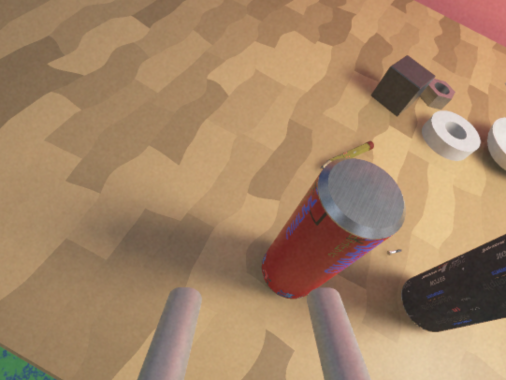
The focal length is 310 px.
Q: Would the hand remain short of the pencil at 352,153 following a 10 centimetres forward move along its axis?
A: yes
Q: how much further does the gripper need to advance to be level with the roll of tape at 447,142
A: about 29.9 centimetres
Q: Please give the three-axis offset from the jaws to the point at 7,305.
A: 17.8 centimetres left / 6.8 centimetres down / 7.0 centimetres forward
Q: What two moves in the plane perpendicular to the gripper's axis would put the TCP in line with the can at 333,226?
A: 4.2 centimetres right / 1.0 centimetres up
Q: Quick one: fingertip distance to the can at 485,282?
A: about 18.1 centimetres
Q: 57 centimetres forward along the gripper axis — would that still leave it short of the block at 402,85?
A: no
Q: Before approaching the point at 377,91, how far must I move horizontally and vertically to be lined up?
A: 16.9 centimetres right / 5.6 centimetres up
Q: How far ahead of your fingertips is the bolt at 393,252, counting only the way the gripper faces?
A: about 16.8 centimetres
